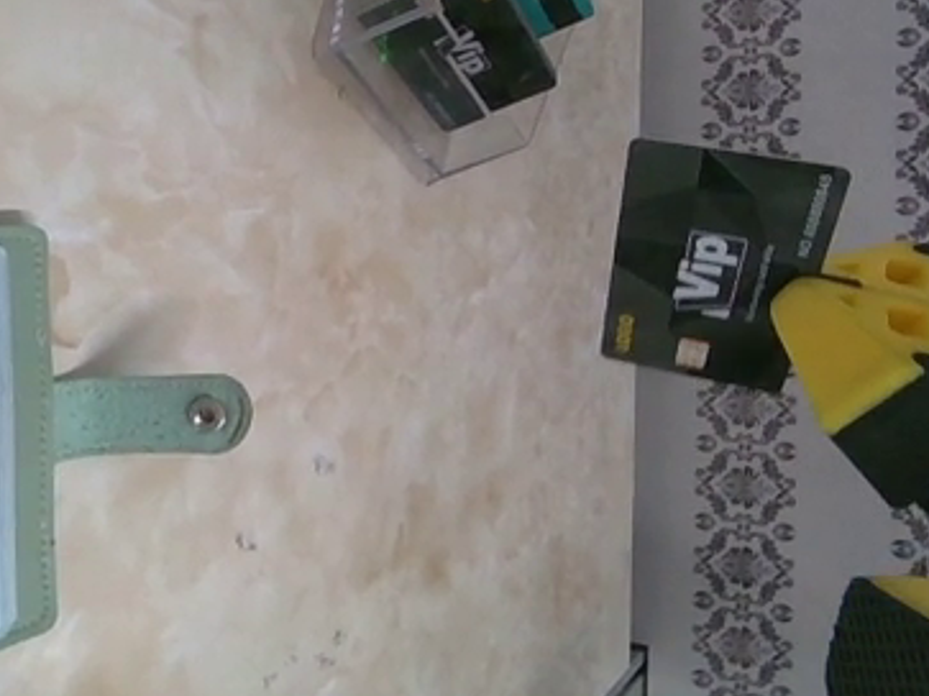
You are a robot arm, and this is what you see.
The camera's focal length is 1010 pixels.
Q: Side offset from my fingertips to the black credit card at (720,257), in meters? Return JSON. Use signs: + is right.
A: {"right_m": 0.104}
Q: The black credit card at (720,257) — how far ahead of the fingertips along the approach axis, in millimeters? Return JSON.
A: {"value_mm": 177}
